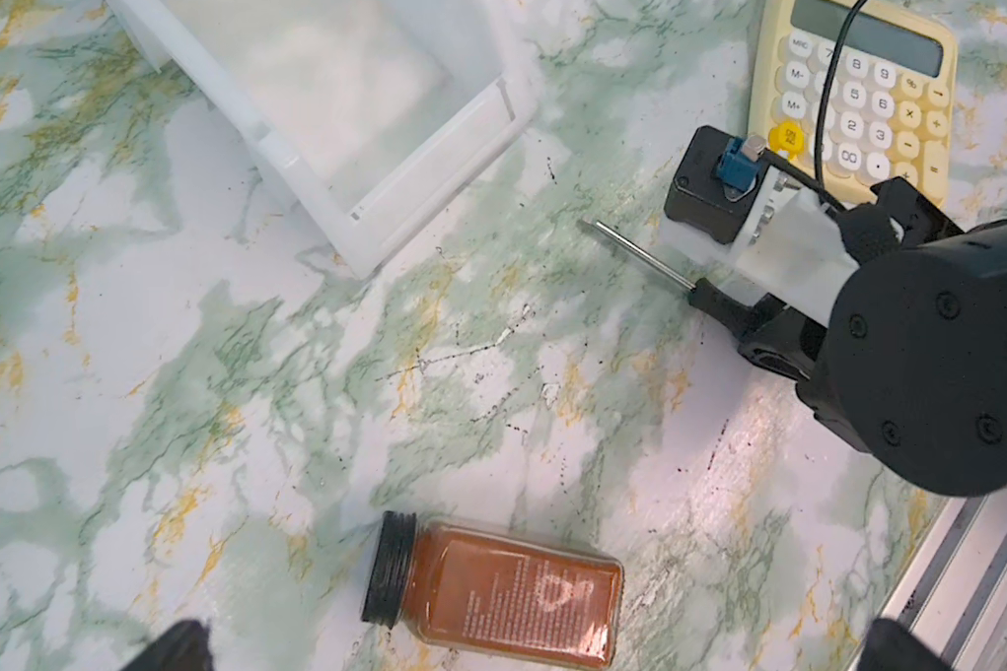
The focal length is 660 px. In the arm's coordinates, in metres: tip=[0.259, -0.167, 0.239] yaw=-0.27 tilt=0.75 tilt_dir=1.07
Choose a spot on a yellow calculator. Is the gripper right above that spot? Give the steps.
Yellow calculator: at (895, 76)
Going straight down, the gripper lands at: (423, 532)
Offset right in the picture ≈ 0.268 m
Offset up in the picture ≈ 0.231 m
Picture right, in the arm's axes = (cos(yaw), sin(yaw)) = (cos(-0.27), sin(-0.27)) = (0.964, -0.267)
Picture up, in the arm's axes = (-sin(yaw), cos(yaw)) = (0.267, 0.964)
Move = offset right × picture right + offset up × picture up = 0.268 × (0.964, -0.267) + 0.231 × (0.267, 0.964) = (0.320, 0.151) m
New position = tip + move = (0.259, -0.167) + (0.320, 0.151) = (0.579, -0.016) m
Distance to move = √(0.320² + 0.151²) = 0.354 m
Lined up (within 0.02 m)? 0.354 ≥ 0.02, so no
